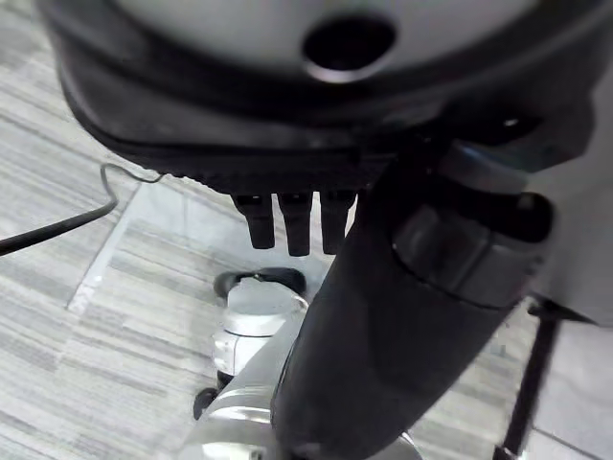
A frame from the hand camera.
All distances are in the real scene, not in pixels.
The distance of pixel x=530, y=324 from pixel x=5, y=275 is about 119.8 cm.
The camera depth at pixel x=530, y=324 is 74.7 cm.
Pixel x=79, y=373 is at a depth of 58.5 cm.
